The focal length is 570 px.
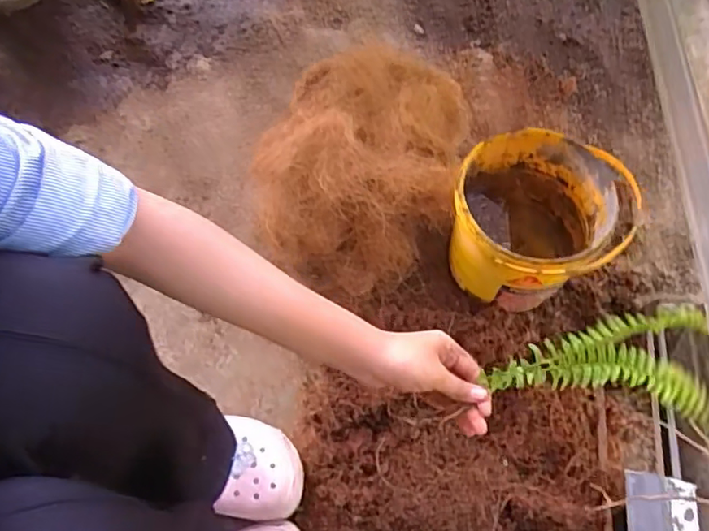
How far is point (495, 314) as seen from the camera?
2.497ft

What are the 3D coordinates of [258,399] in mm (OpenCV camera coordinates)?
(-124, 174, 768)

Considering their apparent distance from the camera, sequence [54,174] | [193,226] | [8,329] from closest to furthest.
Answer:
[8,329]
[54,174]
[193,226]

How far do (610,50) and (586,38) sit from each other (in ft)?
0.154

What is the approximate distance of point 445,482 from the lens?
26.19 inches

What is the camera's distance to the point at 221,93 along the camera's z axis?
0.969 m

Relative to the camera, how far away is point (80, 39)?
105.1 cm

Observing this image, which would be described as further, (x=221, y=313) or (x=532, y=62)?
(x=532, y=62)

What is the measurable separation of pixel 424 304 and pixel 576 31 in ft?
1.991

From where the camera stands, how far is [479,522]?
0.648 metres

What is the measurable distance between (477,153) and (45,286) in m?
0.506

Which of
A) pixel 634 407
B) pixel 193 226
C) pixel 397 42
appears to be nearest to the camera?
pixel 193 226

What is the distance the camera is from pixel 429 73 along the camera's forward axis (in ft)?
2.602

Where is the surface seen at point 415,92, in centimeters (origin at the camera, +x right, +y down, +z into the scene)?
(8.5, -24.0, 76.9)

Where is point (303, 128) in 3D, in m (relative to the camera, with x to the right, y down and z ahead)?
(-0.066, -0.180, 0.738)

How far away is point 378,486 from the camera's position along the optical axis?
2.210 feet

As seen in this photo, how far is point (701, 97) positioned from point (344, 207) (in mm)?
413

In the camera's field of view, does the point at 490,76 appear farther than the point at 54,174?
Yes

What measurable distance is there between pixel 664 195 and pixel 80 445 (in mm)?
860

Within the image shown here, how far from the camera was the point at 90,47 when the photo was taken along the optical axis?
1.039m

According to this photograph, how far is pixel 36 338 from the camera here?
29.3 cm

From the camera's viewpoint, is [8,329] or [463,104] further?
[463,104]

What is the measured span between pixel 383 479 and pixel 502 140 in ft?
1.432
